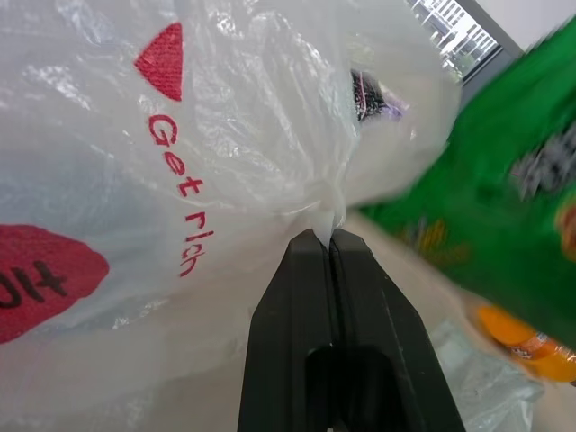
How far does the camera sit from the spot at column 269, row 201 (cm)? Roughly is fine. 10 cm
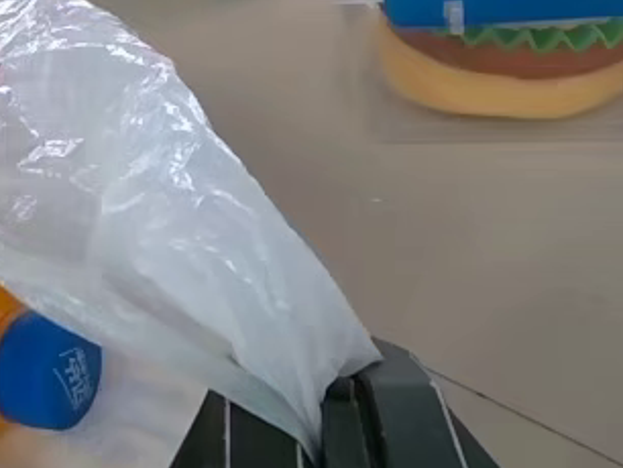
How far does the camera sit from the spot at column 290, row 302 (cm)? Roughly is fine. 8 cm
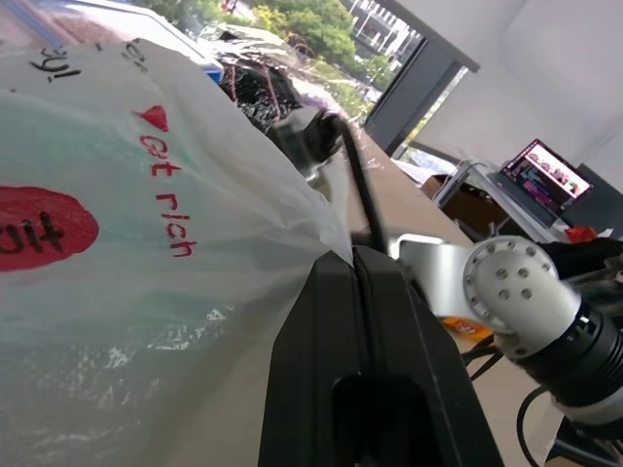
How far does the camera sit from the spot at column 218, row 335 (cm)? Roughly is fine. 9 cm
